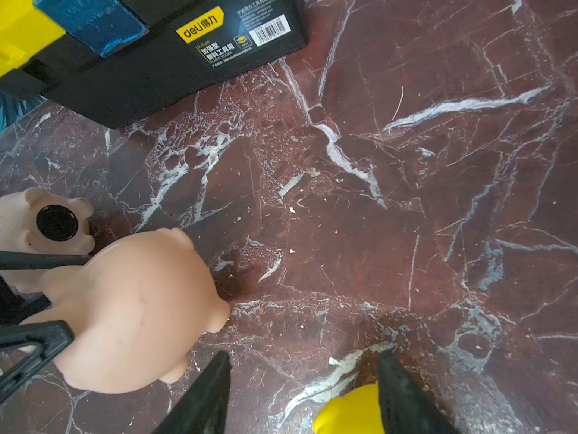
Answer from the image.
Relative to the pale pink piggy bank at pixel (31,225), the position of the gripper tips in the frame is lower.
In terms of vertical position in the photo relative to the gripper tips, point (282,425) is further down.
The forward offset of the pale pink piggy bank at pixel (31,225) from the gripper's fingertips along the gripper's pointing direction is 0.197 m.
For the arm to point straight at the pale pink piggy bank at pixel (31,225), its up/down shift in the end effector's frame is 0.049 m down.
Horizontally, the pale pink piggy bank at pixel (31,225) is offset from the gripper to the left.
